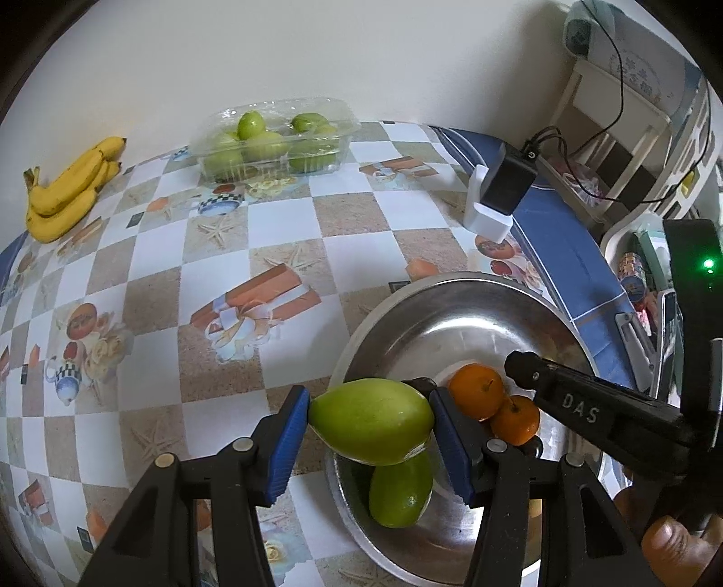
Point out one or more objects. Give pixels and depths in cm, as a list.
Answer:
- steel bowl (452,294): 19.9 cm
- green mango-like fruit (371,422): 10.2 cm

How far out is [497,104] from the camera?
0.359m

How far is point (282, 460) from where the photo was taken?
7.7 centimetres

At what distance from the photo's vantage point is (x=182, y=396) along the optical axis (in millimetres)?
159

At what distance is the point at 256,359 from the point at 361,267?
4.35 inches

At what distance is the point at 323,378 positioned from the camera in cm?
18.2

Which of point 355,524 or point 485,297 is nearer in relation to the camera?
point 355,524

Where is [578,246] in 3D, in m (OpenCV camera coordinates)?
(0.306, -0.103, 0.305)

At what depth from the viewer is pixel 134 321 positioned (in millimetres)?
174

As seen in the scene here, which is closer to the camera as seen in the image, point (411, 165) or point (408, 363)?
point (408, 363)

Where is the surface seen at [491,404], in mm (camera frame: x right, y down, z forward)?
(79, 55, 157)

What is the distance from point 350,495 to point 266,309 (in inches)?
5.51

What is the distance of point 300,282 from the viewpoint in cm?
21.2

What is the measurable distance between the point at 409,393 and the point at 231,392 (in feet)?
0.407

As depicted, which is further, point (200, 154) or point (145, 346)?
point (200, 154)

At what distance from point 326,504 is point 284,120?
0.415m

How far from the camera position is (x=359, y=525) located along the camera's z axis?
0.381ft

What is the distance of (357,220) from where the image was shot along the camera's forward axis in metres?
0.252
